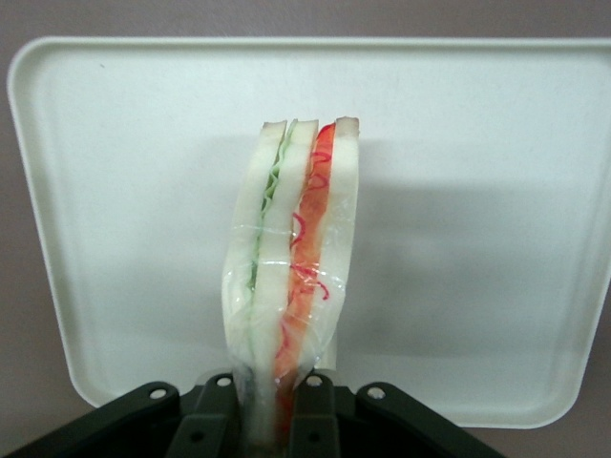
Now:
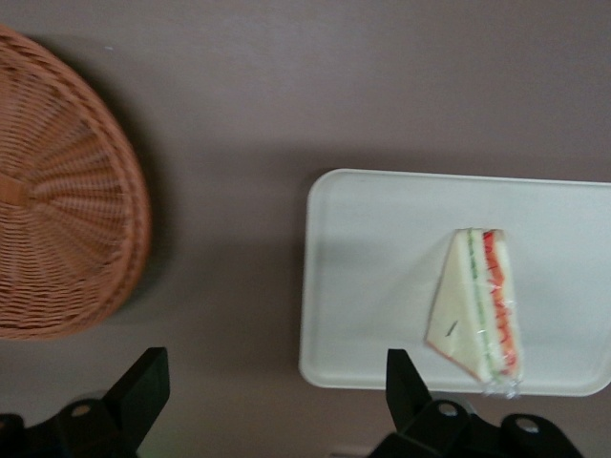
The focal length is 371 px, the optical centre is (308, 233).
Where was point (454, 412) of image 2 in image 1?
on the gripper
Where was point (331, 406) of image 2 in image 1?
hidden
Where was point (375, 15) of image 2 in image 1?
out of view
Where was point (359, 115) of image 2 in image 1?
out of view
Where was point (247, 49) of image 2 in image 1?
out of view
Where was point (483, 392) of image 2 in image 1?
hidden
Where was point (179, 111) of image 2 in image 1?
out of view
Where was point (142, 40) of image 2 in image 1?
out of view
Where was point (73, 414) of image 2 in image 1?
on the gripper
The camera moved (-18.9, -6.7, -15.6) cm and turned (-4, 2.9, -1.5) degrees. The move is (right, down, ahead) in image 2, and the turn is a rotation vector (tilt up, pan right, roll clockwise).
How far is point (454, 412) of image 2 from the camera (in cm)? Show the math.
In image 1: it moves with the camera, so can't triangulate
Depth by eye ≈ 10.1 cm
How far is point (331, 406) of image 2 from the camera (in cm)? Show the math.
In image 1: hidden, so can't triangulate
Depth by eye ≈ 47.3 cm
